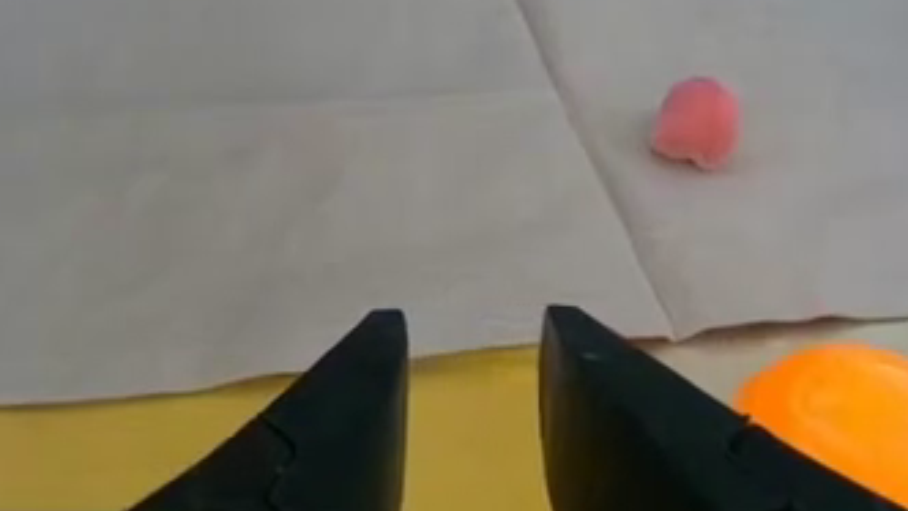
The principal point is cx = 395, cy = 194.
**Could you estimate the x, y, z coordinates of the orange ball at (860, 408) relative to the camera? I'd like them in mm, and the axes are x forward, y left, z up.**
(185, -97, -45)

